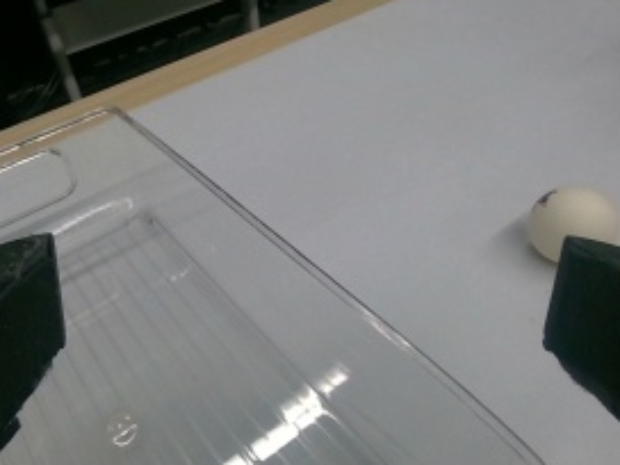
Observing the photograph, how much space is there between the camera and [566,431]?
21.3 cm

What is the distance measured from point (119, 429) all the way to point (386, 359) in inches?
4.88

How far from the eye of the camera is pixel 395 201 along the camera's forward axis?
317mm

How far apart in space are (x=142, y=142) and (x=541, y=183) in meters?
0.251

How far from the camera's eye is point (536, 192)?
0.320 meters

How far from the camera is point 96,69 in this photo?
6.052ft

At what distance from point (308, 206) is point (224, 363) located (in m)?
0.121

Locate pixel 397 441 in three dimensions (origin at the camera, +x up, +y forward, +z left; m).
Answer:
(-0.085, 0.209, -0.035)

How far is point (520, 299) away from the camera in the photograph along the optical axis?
0.261 metres

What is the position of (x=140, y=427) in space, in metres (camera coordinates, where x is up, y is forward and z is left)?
(-0.085, 0.211, 0.074)

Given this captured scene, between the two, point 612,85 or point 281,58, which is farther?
point 281,58

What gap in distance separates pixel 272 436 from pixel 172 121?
0.904ft

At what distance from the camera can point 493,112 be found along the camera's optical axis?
39.0 centimetres

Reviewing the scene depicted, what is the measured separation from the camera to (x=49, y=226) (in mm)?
300

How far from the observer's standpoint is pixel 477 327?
0.820 feet

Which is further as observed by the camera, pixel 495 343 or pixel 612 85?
pixel 612 85

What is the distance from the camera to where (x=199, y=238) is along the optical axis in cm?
29.6

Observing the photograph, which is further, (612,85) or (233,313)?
(612,85)

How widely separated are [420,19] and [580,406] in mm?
430

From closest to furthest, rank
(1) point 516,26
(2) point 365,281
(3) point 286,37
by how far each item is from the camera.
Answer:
(2) point 365,281, (1) point 516,26, (3) point 286,37

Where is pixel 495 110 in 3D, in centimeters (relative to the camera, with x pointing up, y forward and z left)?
(9.4, 39.4, -14.2)

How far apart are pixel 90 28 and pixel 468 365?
176.8 centimetres

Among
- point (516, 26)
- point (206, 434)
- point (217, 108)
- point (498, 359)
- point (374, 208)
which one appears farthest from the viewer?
point (516, 26)
